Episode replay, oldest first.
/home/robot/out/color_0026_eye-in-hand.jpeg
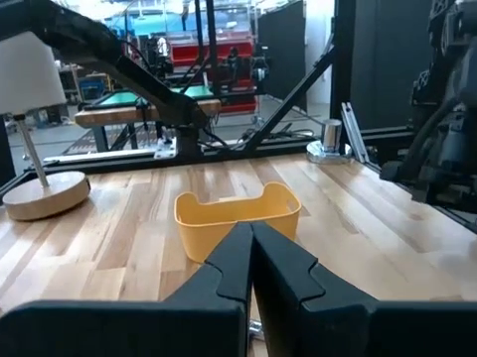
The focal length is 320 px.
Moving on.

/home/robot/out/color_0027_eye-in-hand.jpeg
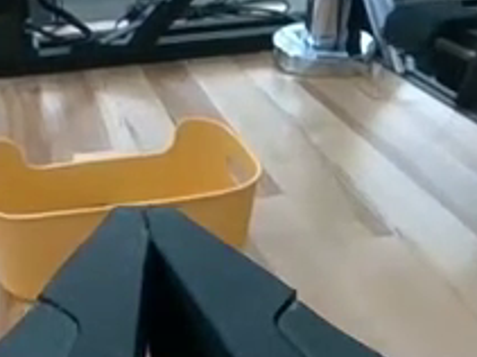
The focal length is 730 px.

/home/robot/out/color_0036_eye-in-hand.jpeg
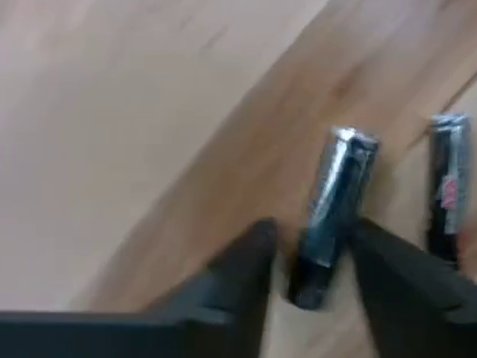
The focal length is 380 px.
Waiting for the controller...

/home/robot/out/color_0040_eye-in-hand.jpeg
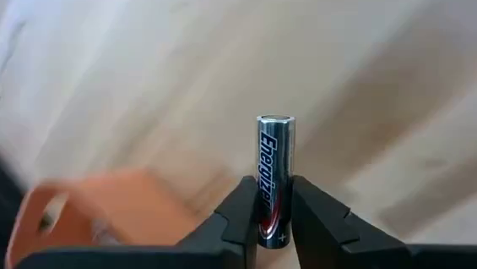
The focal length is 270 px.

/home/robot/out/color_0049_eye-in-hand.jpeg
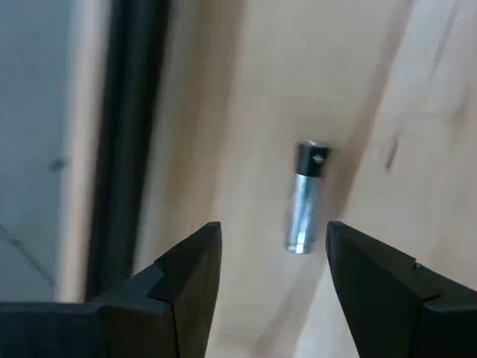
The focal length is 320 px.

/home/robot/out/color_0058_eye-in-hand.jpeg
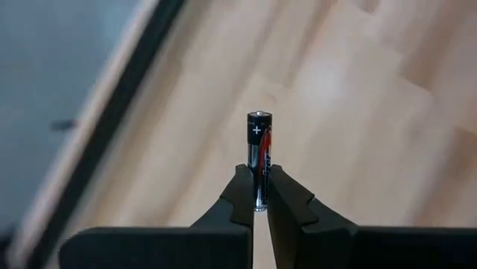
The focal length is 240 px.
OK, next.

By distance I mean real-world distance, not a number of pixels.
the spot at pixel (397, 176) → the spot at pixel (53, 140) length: 1136 mm
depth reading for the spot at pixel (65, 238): 252 mm
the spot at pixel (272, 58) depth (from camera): 244 mm
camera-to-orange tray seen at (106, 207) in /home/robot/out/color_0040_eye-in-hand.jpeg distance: 151 mm
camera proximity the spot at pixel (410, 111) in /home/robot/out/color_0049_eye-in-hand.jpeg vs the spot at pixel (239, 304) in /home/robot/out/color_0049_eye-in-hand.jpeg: the spot at pixel (410, 111) in /home/robot/out/color_0049_eye-in-hand.jpeg
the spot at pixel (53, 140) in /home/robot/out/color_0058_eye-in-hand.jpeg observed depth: 940 mm
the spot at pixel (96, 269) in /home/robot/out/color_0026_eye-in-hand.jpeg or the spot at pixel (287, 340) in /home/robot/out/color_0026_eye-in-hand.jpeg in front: the spot at pixel (287, 340) in /home/robot/out/color_0026_eye-in-hand.jpeg
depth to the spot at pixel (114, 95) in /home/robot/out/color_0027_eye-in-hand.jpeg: 659 mm
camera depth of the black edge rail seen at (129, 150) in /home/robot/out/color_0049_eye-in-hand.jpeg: 146 mm
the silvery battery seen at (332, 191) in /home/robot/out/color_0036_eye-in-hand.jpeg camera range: 91 mm
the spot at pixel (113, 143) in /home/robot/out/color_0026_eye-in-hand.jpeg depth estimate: 1893 mm
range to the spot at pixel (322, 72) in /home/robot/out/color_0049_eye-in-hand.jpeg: 130 mm
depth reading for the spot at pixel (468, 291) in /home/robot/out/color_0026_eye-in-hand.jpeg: 329 mm
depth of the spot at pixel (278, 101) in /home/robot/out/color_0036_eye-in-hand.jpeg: 89 mm
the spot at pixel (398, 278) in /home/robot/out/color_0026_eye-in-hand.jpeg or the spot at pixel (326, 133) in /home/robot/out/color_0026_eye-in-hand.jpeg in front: the spot at pixel (398, 278) in /home/robot/out/color_0026_eye-in-hand.jpeg
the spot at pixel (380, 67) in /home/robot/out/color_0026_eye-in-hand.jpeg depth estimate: 2087 mm
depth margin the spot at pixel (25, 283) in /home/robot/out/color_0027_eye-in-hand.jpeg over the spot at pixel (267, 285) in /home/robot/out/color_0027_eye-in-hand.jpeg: 301 mm
